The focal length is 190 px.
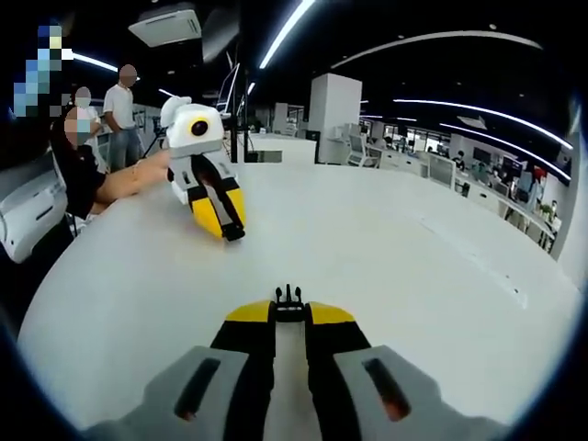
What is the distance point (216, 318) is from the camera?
0.119 meters

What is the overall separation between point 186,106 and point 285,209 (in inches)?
8.45

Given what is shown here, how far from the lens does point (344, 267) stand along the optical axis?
18.5 cm

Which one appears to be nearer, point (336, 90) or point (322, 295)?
point (322, 295)

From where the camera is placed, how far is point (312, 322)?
0.091 m

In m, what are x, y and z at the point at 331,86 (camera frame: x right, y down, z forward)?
(0.921, -3.243, 3.880)

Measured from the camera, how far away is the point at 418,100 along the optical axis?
134.45 inches

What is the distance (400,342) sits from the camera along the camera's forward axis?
106 millimetres

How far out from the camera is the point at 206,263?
17.1 cm

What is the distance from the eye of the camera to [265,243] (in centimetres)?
21.4

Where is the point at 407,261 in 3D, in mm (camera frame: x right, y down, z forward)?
(135, 51, 198)

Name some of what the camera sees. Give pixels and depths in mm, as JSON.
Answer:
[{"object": "buckle", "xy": [288, 300], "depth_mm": 134}]

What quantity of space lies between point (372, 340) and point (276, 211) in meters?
0.221

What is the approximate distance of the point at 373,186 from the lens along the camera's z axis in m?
0.486

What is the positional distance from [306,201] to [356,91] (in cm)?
515.8

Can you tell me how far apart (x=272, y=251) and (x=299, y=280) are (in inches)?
1.96

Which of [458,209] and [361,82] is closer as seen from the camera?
[458,209]

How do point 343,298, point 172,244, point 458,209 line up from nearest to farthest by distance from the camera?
point 343,298
point 172,244
point 458,209
